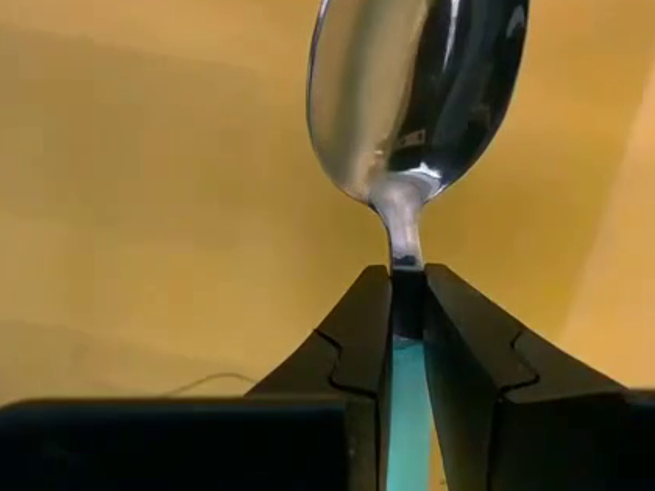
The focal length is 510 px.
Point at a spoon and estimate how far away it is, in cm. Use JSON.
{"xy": [421, 22], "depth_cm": 9.5}
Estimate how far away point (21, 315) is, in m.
0.131
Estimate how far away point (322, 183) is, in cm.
12.2
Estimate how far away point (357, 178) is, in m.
0.105
